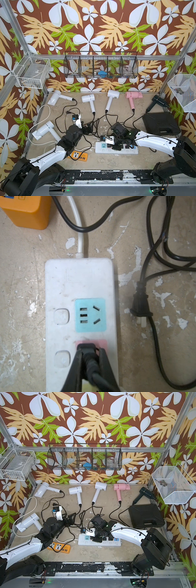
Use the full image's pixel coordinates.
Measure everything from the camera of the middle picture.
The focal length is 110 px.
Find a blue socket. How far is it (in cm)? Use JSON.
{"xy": [90, 314], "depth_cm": 11.7}
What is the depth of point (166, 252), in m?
0.140
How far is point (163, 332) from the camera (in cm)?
15.4
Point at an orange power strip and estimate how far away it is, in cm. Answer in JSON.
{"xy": [26, 213], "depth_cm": 12.7}
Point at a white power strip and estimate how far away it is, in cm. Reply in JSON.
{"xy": [78, 277], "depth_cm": 12.1}
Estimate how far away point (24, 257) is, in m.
0.152
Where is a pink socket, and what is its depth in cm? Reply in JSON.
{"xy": [104, 343], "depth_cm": 11.5}
